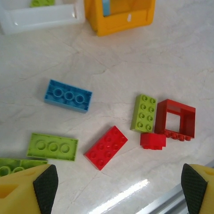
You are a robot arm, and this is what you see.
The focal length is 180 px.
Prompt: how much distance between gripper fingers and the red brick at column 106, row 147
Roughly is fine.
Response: 0.17 m

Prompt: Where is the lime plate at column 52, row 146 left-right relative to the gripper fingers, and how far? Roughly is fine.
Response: 0.09 m left

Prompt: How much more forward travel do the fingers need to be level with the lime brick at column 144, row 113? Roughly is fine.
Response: 0.20 m

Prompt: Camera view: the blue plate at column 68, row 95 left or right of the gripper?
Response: left

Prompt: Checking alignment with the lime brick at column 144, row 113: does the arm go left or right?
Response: right

